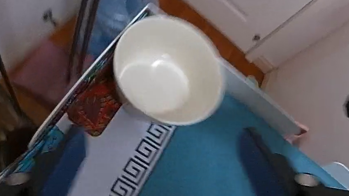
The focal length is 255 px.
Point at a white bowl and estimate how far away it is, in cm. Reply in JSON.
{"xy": [168, 70], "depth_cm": 30.7}
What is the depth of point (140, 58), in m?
0.293
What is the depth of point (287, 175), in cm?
7.9
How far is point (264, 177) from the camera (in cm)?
8.8
